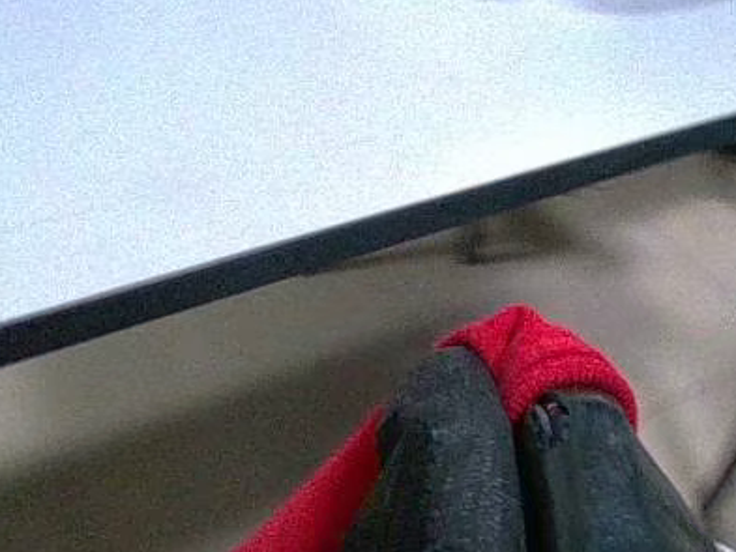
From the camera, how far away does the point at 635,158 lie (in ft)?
1.144

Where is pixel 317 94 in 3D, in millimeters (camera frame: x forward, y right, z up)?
(363, -22, 82)

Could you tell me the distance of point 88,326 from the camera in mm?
255

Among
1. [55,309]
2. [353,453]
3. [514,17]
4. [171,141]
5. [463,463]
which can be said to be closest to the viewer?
[463,463]

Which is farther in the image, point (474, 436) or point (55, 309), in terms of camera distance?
point (55, 309)

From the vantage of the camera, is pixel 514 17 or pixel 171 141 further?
pixel 514 17

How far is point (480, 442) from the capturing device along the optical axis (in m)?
0.069

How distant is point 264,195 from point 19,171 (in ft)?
0.310

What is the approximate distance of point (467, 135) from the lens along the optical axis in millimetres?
340

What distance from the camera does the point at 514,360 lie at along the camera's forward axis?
0.087m

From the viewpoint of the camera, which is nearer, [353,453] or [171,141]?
[353,453]

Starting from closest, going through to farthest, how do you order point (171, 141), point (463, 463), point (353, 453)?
point (463, 463), point (353, 453), point (171, 141)

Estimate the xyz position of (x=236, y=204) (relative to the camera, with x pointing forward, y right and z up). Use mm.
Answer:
(297, -48, 26)

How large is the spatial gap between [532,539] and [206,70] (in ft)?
1.136

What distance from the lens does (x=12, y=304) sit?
0.842ft

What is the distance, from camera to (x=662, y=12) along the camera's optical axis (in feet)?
1.473

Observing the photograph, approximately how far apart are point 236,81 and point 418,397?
1.038ft

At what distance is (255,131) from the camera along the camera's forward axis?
0.336m

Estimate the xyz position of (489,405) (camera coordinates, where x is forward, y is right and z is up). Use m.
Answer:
(0.076, 0.012, -0.013)

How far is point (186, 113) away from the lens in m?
0.347

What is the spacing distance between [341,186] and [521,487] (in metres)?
0.245

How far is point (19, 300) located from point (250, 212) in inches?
3.25

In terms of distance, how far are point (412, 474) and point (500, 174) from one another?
0.862ft
